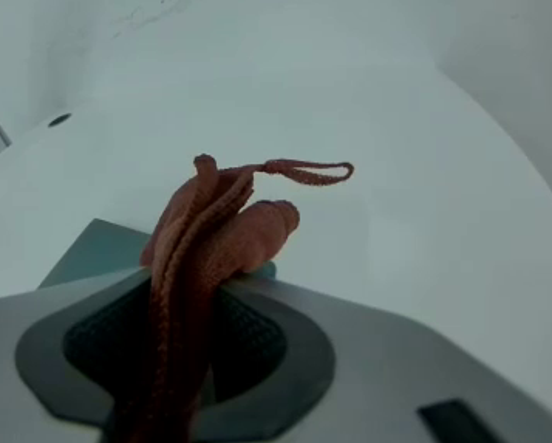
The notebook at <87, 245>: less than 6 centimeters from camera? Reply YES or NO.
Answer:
NO
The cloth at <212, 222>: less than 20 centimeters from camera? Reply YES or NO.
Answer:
YES
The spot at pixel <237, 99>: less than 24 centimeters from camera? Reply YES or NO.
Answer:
NO
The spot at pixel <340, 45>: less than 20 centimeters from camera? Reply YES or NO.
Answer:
NO
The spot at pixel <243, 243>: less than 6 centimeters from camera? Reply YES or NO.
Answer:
NO
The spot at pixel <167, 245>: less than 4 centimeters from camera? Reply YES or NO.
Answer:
NO
